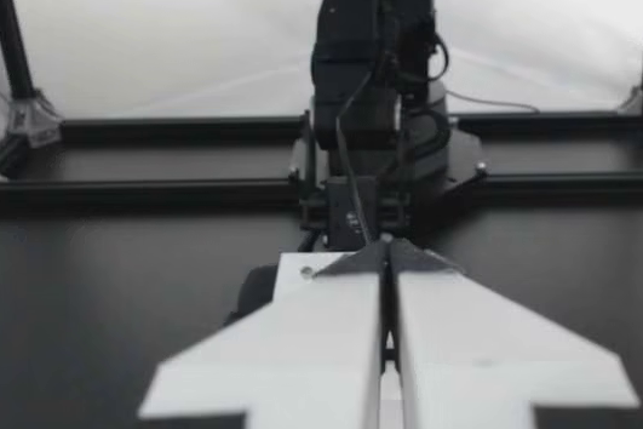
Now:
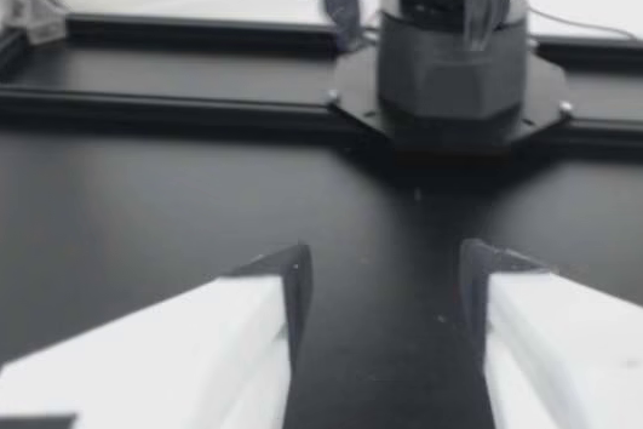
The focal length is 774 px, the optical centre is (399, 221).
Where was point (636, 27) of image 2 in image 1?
[538, 102]
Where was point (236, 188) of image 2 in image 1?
[219, 247]
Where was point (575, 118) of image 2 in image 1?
[490, 174]
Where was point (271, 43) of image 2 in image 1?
[237, 134]
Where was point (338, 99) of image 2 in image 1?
[297, 172]
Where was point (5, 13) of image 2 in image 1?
[8, 123]
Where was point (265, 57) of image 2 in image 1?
[233, 145]
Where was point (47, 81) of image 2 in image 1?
[50, 176]
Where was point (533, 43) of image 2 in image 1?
[454, 120]
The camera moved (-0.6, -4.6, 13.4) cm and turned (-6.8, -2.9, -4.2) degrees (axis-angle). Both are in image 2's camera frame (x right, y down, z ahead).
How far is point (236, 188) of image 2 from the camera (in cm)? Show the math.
Match in image 1: (219, 247)
Lens distortion: small
With the camera's turn undone = (219, 247) rotated by (6.8, 2.9, 4.2) degrees = (261, 143)
Shift in y = 143 - 188 = -45 px
Pixels from centre = 143 - 221 = -78 px
Depth = (focal length * move down - pixels from centre * move ahead) / shift = (774 * (-4.6) - (-78) * 13.4) / (-45) = (-3560.4 - (-1045.2)) / (-45) = -2515.2 / (-45) = 55.9 cm
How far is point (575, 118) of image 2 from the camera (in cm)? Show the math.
Match in image 1: (490, 174)
Lens distortion: small
With the camera's turn undone = (490, 174) rotated by (6.8, 2.9, 4.2) degrees = (538, 89)
Shift in x = 538 - 575 = -37 px
Pixels from centre = 538 - 399 = 139 px
Depth = (focal length * move right - pixels from centre * move ahead) / shift = (774 * (-0.6) - 139 * 13.4) / (-37) = (-464.4 - 1862.6) / (-37) = -2327 / (-37) = 62.9 cm
